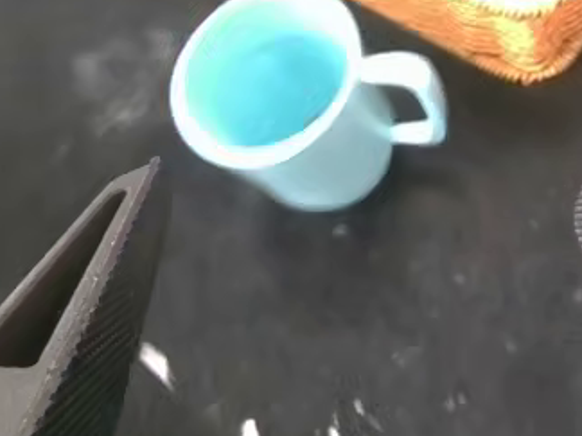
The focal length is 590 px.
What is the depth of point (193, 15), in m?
0.378
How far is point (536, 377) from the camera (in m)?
0.255
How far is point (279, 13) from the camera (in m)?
0.245
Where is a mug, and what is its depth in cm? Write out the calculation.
Pixel: (282, 108)
Endpoints: (199, 27), (388, 160)
Span in the image = sqrt((388 - 199)^2 + (160 - 27)^2) = 231 px
Real span ≈ 10.0 cm
Distance from the camera = focal length * real span / span in the image = 590 * 10.0 / 231 = 25.5 cm
